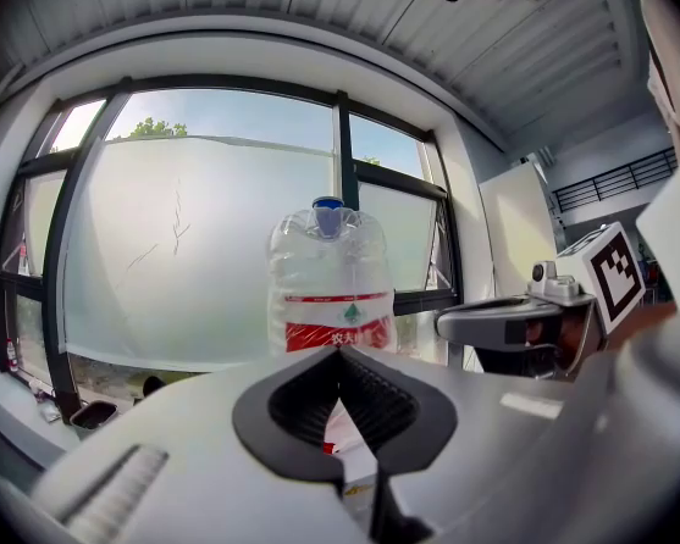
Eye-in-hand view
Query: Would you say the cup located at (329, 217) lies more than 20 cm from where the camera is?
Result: Yes.
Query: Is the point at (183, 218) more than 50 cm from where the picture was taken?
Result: Yes.
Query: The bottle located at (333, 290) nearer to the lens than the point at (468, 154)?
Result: Yes.
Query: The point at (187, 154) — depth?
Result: 72.7 cm.
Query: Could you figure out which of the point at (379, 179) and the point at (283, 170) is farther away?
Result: The point at (379, 179).
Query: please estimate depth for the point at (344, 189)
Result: 96.2 cm.
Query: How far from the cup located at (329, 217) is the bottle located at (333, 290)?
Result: 12.1 cm.
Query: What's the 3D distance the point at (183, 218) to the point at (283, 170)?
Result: 59.3 cm.
